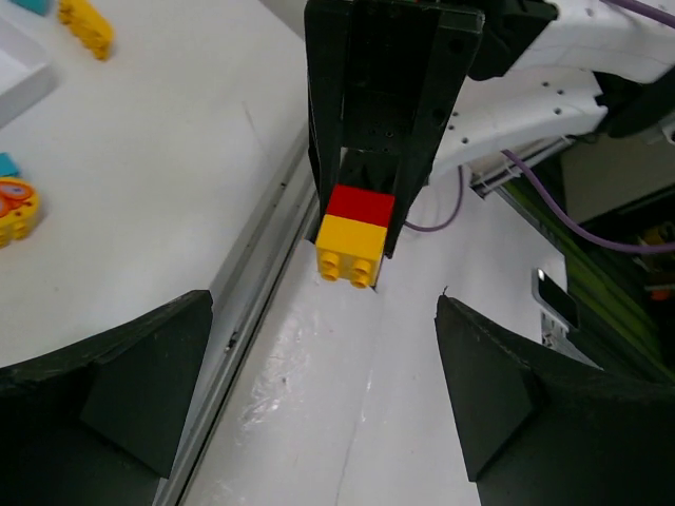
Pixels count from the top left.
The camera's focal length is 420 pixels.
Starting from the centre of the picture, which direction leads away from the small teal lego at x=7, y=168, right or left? right
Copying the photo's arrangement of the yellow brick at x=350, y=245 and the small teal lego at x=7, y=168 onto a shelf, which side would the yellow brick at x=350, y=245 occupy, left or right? right
